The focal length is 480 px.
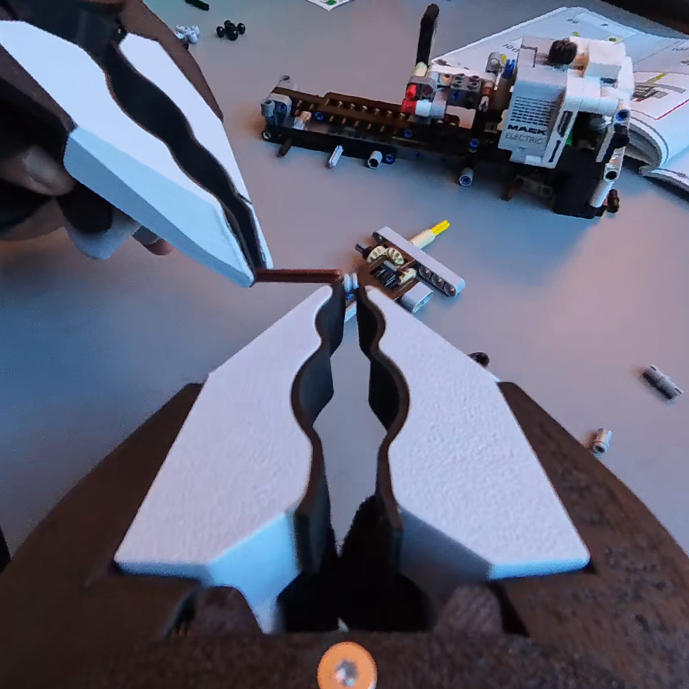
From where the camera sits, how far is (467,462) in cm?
7.8

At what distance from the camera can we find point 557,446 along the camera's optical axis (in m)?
0.08

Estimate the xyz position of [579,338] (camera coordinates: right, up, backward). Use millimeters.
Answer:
(110, 3, -223)

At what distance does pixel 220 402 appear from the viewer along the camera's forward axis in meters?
0.09

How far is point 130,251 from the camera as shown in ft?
0.83

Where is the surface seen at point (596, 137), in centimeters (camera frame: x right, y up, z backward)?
(13.4, 11.0, -25.3)

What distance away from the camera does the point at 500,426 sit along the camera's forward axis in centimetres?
8.5

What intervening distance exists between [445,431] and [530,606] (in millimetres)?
31

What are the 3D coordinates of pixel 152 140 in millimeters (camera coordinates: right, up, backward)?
(-60, 64, -153)

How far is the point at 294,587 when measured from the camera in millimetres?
161

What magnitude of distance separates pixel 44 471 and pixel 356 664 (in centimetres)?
17.5

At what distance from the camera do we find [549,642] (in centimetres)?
5.5

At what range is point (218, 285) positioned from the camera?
0.24m

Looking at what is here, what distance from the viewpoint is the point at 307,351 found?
0.10 m
